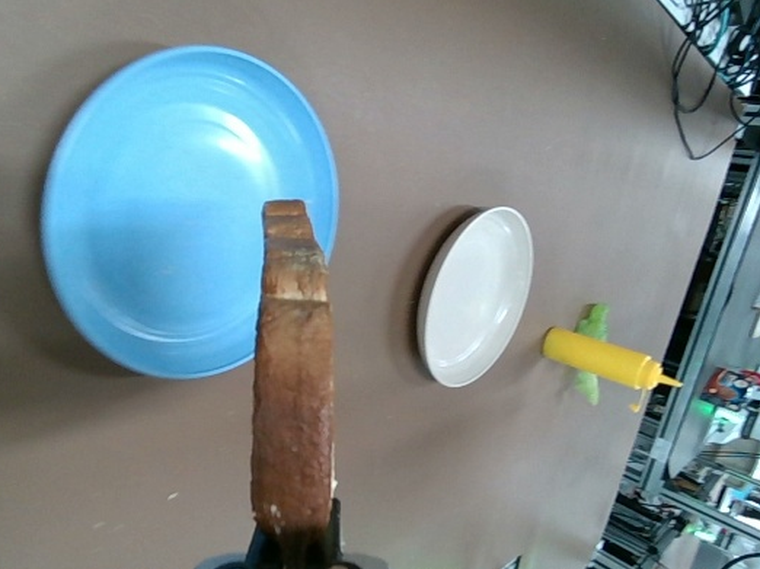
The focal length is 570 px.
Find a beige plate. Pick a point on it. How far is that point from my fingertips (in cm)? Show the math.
Where the fingertips would meet: at (300, 530), depth ≈ 16.4 cm
Beige plate: at (476, 294), depth ≈ 63.8 cm
Ahead = object depth − fingertip depth = 63.8 − 16.4 = 47.4 cm
Right of the fingertips ≈ 17.0 cm
Down from the fingertips ≈ -8.8 cm
Straight-line distance = √(ahead² + right² + down²) = √(47.4² + 17.0² + (-8.8)²) = 51.1 cm
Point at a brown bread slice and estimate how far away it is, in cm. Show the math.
Pixel: (294, 384)
Edges: (254, 410), (332, 410)
Size in the image = 332 − 254 = 78 px
Actual size ≈ 1.7 cm
Distance from the camera = focal length × actual size ÷ size in the image = 570 × 1.7 ÷ 78 = 12.4 cm
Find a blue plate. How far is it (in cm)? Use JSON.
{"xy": [157, 210], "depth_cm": 33.4}
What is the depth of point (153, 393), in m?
0.382
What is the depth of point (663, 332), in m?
1.356
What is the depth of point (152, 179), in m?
0.326
